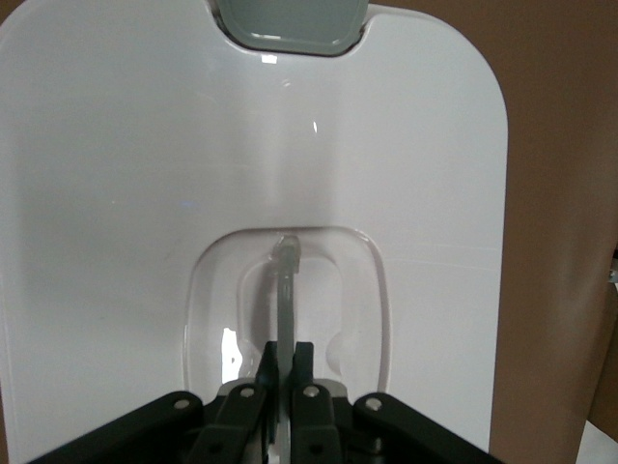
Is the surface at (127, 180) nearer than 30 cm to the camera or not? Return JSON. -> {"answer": true}
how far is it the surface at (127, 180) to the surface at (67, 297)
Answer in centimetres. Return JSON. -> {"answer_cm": 6.3}
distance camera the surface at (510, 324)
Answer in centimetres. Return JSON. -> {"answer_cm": 44.3}
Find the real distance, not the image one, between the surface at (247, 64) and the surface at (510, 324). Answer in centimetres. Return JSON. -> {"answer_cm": 42.1}
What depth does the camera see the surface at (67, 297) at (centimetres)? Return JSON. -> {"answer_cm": 17.6}
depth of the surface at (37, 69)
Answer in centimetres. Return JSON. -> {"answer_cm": 15.4}
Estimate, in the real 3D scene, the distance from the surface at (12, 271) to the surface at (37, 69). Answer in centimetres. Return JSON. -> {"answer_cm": 8.9}
